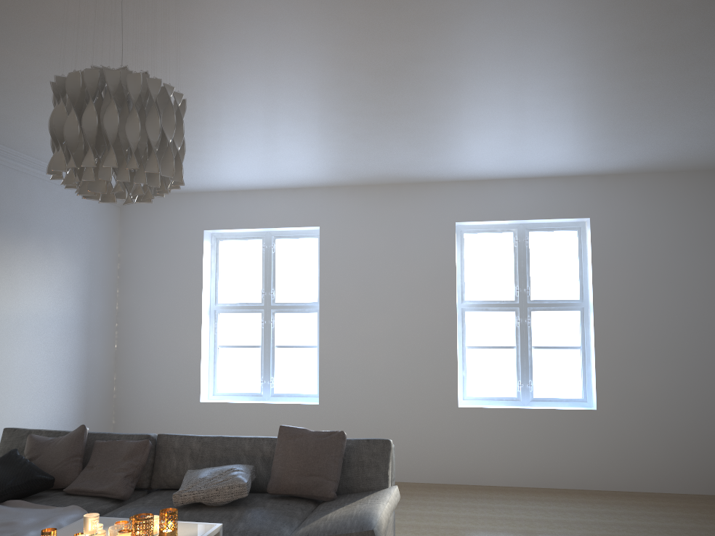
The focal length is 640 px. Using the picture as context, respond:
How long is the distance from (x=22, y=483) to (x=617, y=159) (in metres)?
4.85

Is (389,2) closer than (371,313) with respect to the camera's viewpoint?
Yes

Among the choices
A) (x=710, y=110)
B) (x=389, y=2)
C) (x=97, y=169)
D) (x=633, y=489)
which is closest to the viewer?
(x=97, y=169)

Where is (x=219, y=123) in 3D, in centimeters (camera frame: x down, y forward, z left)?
(-99, 439, 94)

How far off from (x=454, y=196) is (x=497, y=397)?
76.2 inches

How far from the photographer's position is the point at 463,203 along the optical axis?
6.06m

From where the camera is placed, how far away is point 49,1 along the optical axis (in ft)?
9.11

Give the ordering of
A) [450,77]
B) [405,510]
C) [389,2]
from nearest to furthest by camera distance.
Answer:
1. [389,2]
2. [450,77]
3. [405,510]

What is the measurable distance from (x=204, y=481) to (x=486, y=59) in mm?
2692

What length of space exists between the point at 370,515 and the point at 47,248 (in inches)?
154

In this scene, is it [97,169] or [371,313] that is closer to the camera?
[97,169]

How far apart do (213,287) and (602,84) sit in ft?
14.1

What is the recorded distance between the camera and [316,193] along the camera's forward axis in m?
6.33

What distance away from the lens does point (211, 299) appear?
6.63 m

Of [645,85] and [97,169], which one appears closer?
[97,169]

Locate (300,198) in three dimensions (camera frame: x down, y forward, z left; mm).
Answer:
(-683, 6353, 562)

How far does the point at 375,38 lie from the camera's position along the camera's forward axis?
3.14 m

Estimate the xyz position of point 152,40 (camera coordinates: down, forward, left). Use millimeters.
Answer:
(-1112, 3150, 1002)

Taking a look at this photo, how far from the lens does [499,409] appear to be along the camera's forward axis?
5817 mm

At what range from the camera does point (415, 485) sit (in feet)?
18.9

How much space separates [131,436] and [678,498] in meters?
4.36

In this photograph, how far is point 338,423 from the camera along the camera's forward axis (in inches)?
239

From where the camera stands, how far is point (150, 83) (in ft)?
5.51
